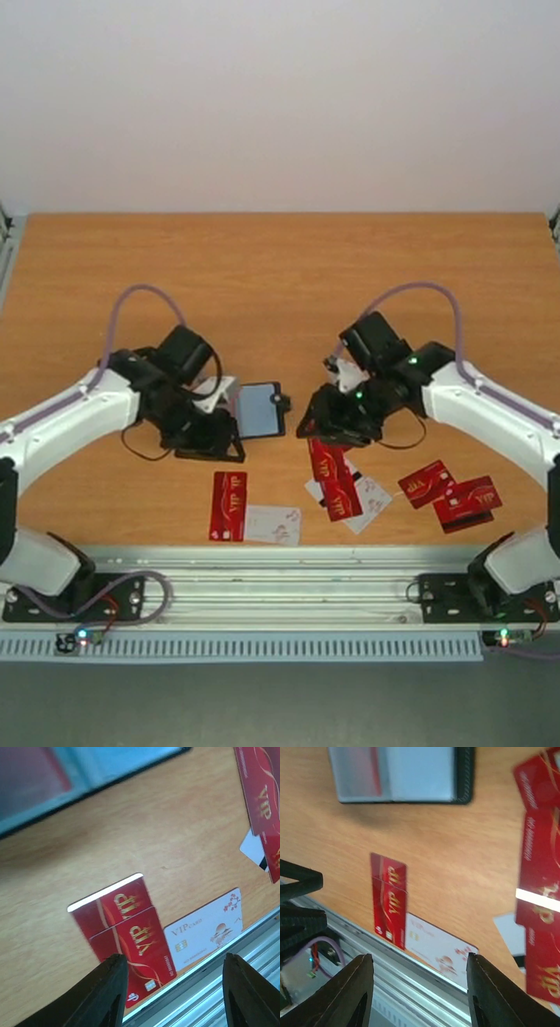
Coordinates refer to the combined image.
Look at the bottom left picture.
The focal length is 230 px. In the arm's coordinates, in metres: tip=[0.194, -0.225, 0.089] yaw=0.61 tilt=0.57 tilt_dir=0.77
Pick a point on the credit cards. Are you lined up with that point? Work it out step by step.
Credit cards: at (126, 933)
Spot straight below the gripper: (114, 898)
Gap right in the image ~ 0.007 m
Gap up in the image ~ -0.030 m
Image right, in the arm's axes = (cos(yaw), sin(yaw)) = (cos(0.61), sin(0.61)) = (0.820, 0.573)
Image up, in the arm's axes = (-sin(yaw), cos(yaw)) = (-0.573, 0.820)
Move = gap right * image right + gap up * image up = 0.007 * (0.820, 0.573) + (-0.030) * (-0.573, 0.820) = (0.023, -0.021) m
New position = tip + move = (0.194, -0.225) + (0.023, -0.021) = (0.217, -0.246) m
Distance to move = sqrt(0.023**2 + (-0.021)**2) = 0.031 m
Lined up (within 0.02 m)? 0.031 >= 0.02, so no
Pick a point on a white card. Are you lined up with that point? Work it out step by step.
White card: at (204, 929)
Spot straight below the gripper: (114, 898)
Gap right in the image ~ 0.084 m
Gap up in the image ~ -0.050 m
Image right, in the arm's axes = (cos(yaw), sin(yaw)) = (cos(0.61), sin(0.61)) = (0.820, 0.573)
Image up, in the arm's axes = (-sin(yaw), cos(yaw)) = (-0.573, 0.820)
Move = gap right * image right + gap up * image up = 0.084 * (0.820, 0.573) + (-0.050) * (-0.573, 0.820) = (0.098, 0.007) m
New position = tip + move = (0.194, -0.225) + (0.098, 0.007) = (0.292, -0.218) m
Distance to move = sqrt(0.098**2 + 0.007**2) = 0.098 m
Lined up (within 0.02 m)? 0.098 >= 0.02, so no
